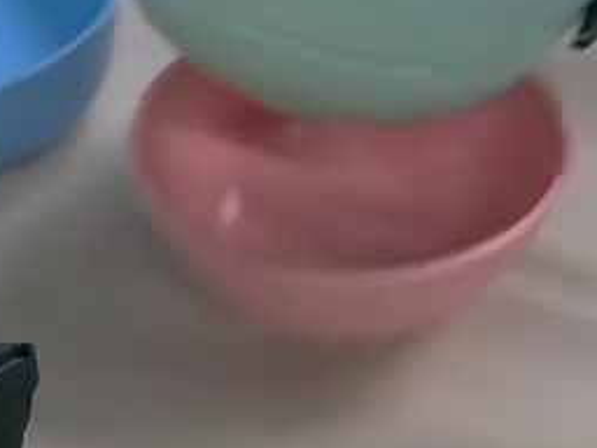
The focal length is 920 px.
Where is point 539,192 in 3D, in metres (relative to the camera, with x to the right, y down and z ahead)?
(0.066, -0.008, 0.257)

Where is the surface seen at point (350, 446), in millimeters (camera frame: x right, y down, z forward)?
(15, 63, 258)

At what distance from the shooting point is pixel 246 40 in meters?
0.227

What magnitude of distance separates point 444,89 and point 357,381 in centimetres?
9.2

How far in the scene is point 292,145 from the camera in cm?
32.1

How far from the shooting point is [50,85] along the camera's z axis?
315 millimetres

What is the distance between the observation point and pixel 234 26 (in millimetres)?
225

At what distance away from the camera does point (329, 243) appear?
303mm

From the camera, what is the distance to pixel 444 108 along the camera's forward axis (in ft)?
0.802

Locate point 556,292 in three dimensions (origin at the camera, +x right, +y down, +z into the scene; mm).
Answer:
(82, 22, 295)

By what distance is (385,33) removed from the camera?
21.5 cm

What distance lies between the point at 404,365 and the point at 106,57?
16.1 cm

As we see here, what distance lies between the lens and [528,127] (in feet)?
0.922

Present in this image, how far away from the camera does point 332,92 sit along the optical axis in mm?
234
